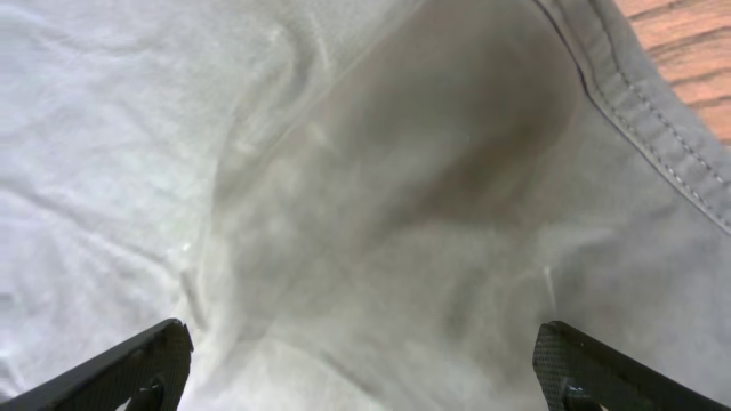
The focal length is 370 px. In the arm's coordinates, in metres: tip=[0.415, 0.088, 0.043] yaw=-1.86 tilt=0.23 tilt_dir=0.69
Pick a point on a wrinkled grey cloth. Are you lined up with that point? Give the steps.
Wrinkled grey cloth: at (468, 190)
Where the gripper would land: (387, 258)
Gap right in the picture ~ 0.027 m
Gap up in the picture ~ 0.029 m
Picture right, in the arm's axes = (cos(yaw), sin(yaw)) = (cos(-1.86), sin(-1.86)) = (-0.285, -0.958)
Picture up, in the arm's axes = (-sin(yaw), cos(yaw)) = (0.958, -0.285)
Move = gap right * picture right + gap up * picture up = 0.027 * (-0.285, -0.958) + 0.029 * (0.958, -0.285) = (0.020, -0.034) m
New position = tip + move = (0.415, 0.088) + (0.020, -0.034) = (0.435, 0.054) m
Distance to move = sqrt(0.020**2 + (-0.034)**2) = 0.039 m
Lined up (within 0.02 m)? 0.039 >= 0.02, so no
